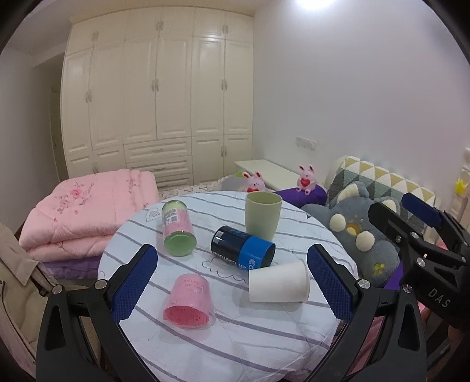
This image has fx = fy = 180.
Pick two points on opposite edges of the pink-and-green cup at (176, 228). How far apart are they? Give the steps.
Physical size ≈ 6.3 cm
Opposite edges: (162, 232), (192, 224)
Apparent size = sqrt((192 - 162)^2 + (232 - 224)^2) = 31 px
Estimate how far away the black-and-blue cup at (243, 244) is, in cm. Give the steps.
Physical size ≈ 6.0 cm
Opposite edges: (236, 265), (247, 233)
Apparent size = sqrt((247 - 236)^2 + (265 - 233)^2) = 34 px
Depth = focal length * physical size / apparent size = 180 * 6.0 / 34 = 31.8 cm
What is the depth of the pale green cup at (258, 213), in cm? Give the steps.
Physical size ≈ 7.2 cm
Opposite edges: (245, 211), (279, 218)
Apparent size = sqrt((279 - 245)^2 + (218 - 211)^2) = 35 px
Depth = focal length * physical size / apparent size = 180 * 7.2 / 35 = 37.0 cm
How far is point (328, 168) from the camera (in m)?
1.254
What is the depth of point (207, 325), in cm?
20.8
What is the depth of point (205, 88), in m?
1.808
